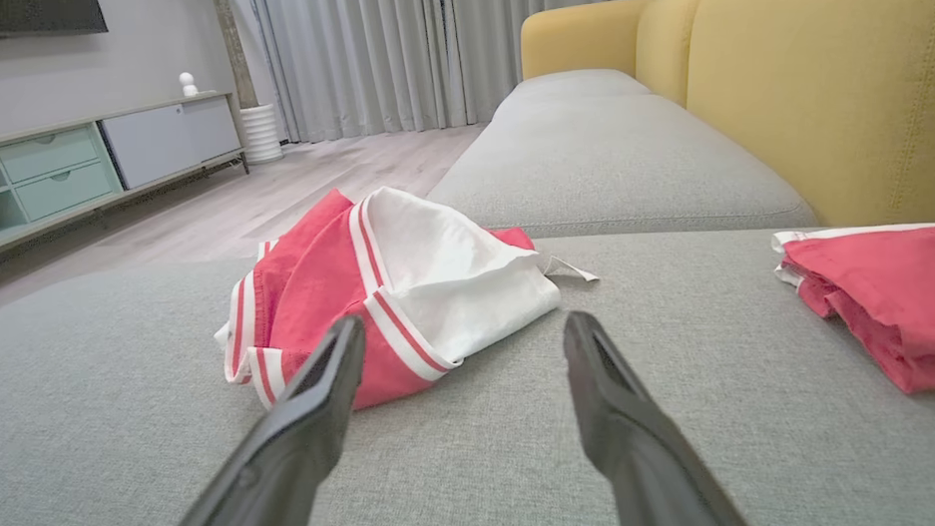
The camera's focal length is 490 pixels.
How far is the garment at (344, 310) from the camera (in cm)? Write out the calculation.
Physical size ≈ 17.5 cm
Edge pixels: (232, 382), (478, 227)
Apparent size = sqrt((478 - 232)^2 + (382 - 227)^2) = 291 px
Depth = focal length * physical size / apparent size = 490 * 17.5 / 291 = 29.5 cm
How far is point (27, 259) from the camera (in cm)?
205.0
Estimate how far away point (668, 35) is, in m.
1.677
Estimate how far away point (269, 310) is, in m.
0.305
